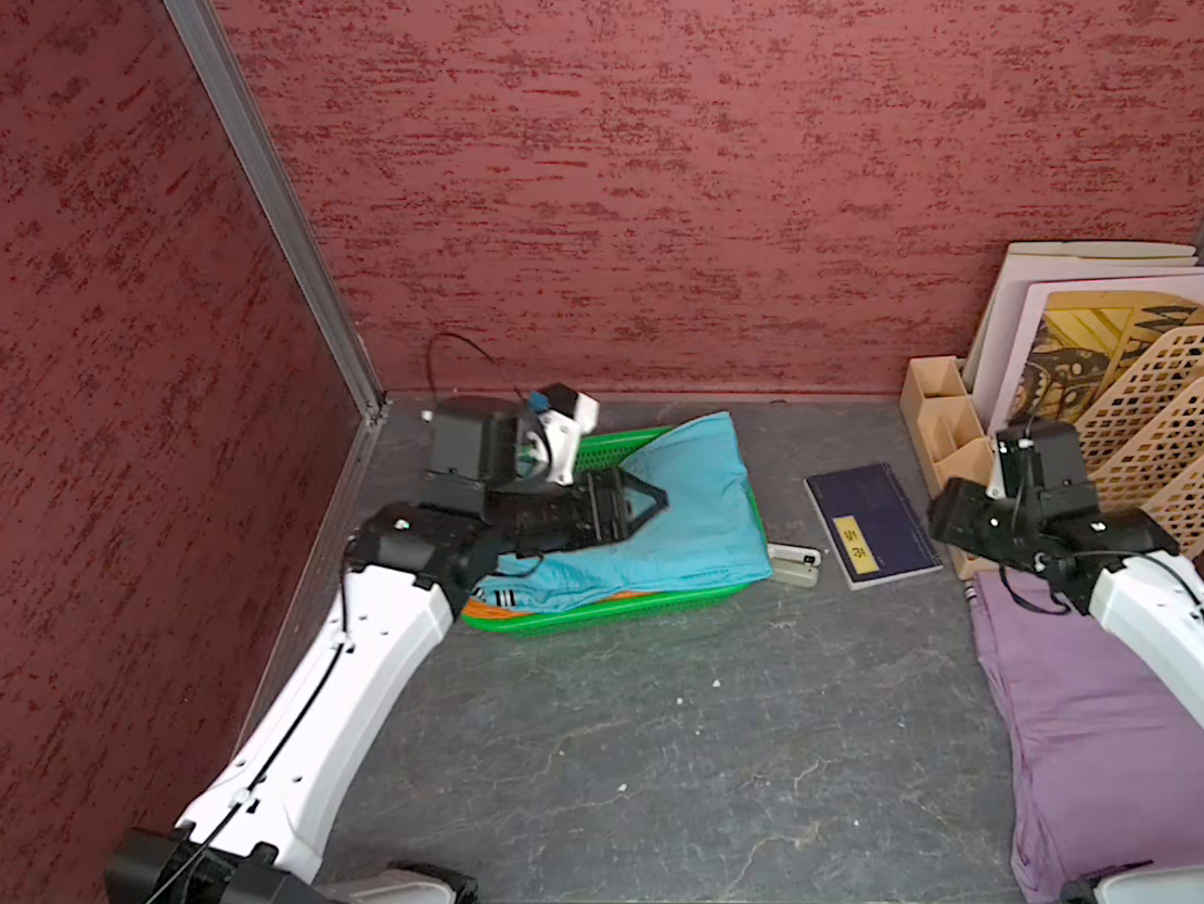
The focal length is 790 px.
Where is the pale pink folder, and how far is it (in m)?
(1035, 272), 0.994 m
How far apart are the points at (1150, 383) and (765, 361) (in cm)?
52.8
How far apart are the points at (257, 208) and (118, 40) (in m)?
0.248
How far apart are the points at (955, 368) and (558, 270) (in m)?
0.588
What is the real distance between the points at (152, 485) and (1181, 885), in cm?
96.3
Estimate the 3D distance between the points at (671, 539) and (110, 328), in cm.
58.1
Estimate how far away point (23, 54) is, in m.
0.637
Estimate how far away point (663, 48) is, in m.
0.852
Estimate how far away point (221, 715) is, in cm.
89.9
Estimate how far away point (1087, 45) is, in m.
0.854
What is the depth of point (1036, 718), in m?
0.897
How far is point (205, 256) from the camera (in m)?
0.871
